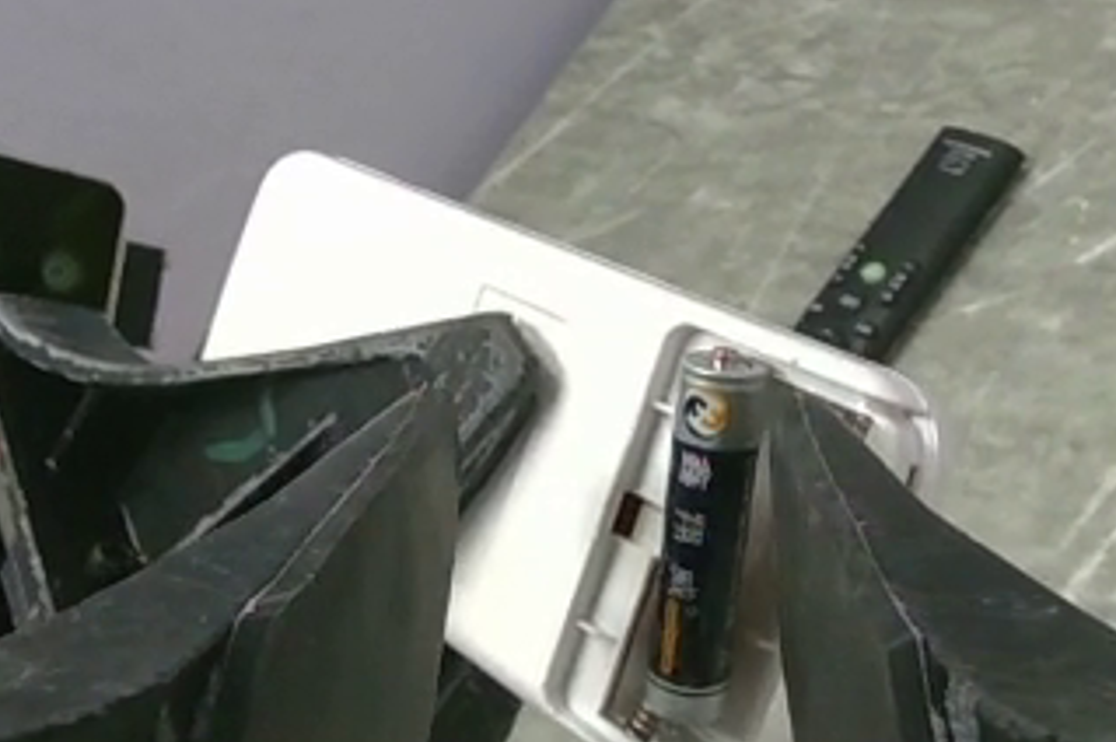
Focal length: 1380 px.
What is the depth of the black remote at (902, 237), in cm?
54.3
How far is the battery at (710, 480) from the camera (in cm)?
14.9
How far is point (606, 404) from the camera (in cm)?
16.7
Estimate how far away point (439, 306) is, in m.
0.195
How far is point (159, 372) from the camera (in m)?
0.212
